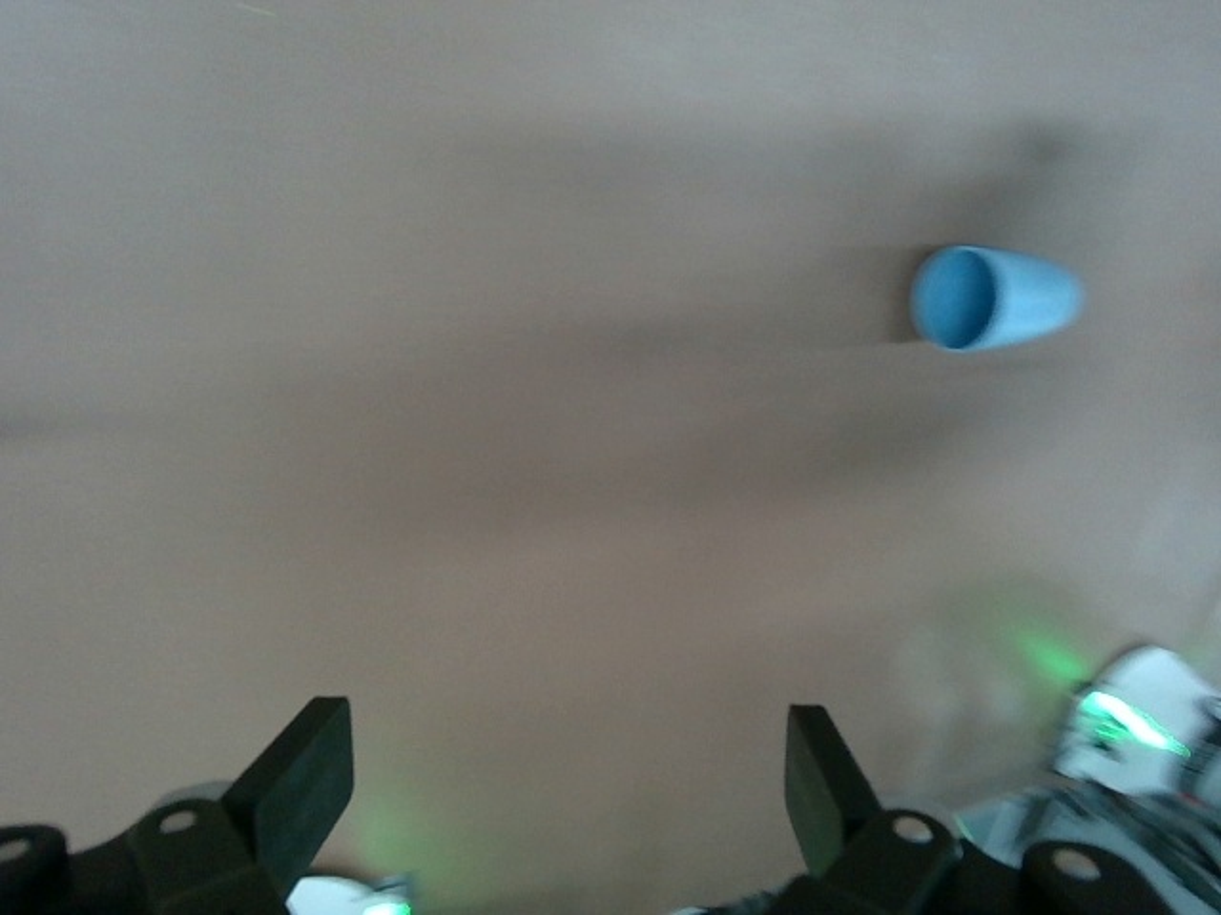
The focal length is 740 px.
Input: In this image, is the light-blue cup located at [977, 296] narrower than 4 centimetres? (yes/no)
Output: No.
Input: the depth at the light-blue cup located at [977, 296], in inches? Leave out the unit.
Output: 22.3
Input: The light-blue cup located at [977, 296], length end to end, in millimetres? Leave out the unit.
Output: 144
